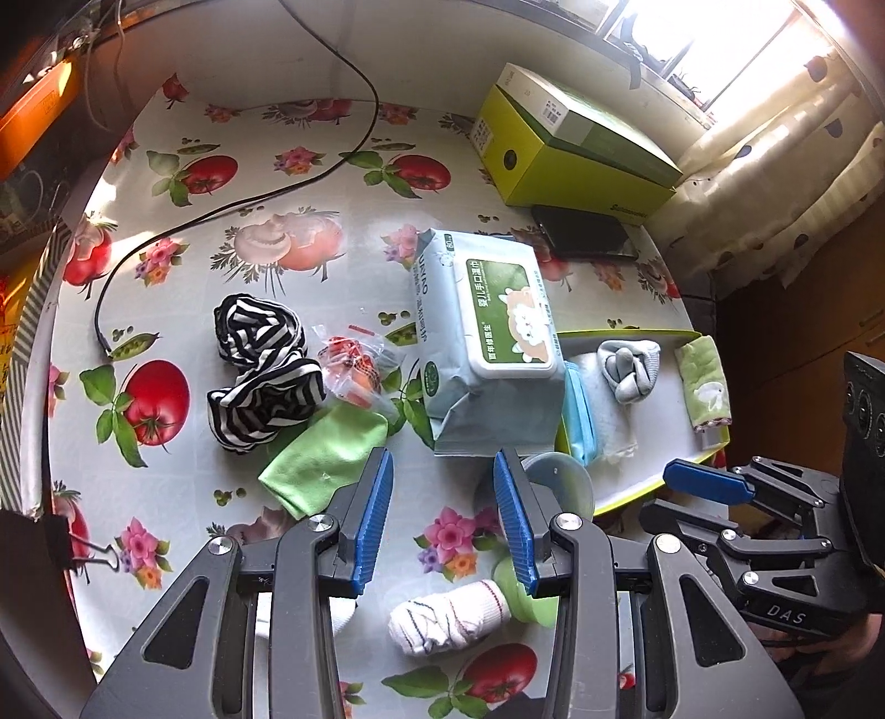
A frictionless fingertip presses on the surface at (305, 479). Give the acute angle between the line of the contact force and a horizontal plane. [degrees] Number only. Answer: 67
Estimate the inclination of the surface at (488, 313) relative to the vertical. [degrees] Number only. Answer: 85
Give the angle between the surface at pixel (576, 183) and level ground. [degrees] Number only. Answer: 89
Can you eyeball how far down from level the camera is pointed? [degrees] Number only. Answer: 63
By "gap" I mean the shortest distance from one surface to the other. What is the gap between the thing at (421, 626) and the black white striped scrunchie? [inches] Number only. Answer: 5.2
